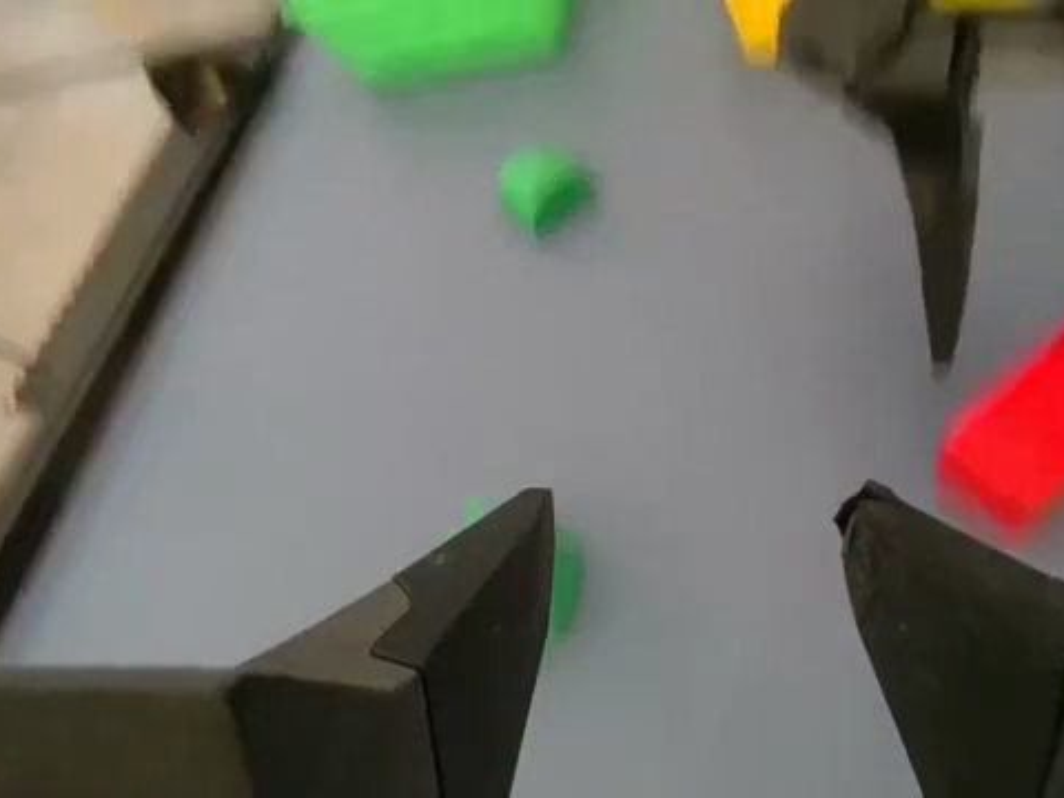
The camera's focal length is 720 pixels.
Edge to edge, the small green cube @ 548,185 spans 1.5 in.
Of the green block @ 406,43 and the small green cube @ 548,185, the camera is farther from the green block.
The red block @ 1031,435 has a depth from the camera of 7.3 in.
